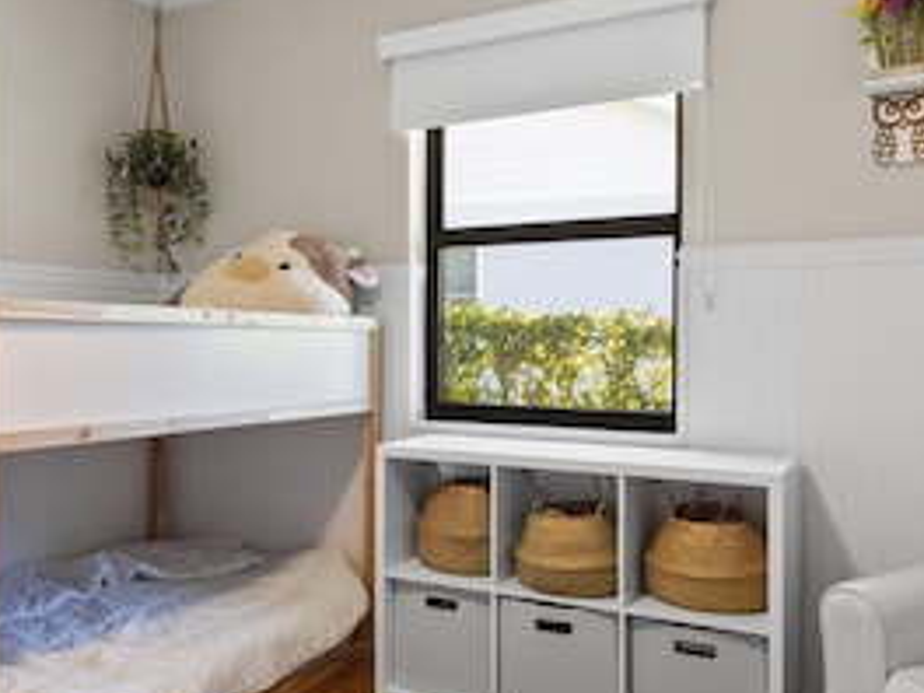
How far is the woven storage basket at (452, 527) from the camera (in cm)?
269.1
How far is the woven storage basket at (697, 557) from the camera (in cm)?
233.0
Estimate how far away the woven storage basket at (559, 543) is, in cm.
249.2
